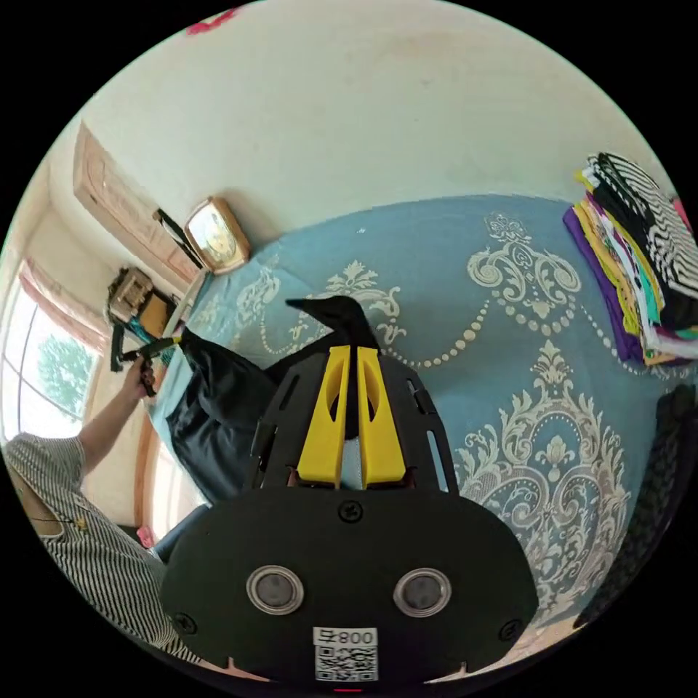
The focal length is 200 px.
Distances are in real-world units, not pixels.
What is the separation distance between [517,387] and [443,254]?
0.753 feet

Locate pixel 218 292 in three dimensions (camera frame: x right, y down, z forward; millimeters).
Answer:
(-488, -232, 634)

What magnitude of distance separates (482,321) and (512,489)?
19.4 cm

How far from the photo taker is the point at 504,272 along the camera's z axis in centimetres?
23.0

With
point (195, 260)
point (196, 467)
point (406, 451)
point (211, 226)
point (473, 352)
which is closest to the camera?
point (406, 451)

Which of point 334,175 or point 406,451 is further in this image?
point 334,175

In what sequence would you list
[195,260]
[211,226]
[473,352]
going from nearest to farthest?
[473,352] → [211,226] → [195,260]

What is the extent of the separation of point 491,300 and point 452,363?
0.104m

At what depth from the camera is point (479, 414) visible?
18.2cm

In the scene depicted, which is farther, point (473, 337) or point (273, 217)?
point (273, 217)

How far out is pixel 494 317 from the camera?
21.5cm

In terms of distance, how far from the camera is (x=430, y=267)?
11.30 inches

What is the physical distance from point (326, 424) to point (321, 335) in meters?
0.262

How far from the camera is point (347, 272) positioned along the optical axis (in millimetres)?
362

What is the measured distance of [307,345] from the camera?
32.7 cm

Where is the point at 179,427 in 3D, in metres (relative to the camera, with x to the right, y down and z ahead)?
(-0.434, 0.180, 0.384)

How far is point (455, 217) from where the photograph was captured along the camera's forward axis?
0.309 meters

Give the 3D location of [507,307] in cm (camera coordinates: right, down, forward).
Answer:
(19.8, -6.1, 21.0)

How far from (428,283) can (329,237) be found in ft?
0.973

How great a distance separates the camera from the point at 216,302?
0.606m

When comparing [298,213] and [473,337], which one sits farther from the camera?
[298,213]

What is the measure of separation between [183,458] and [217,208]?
0.715m

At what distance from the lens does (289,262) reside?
47.3 centimetres
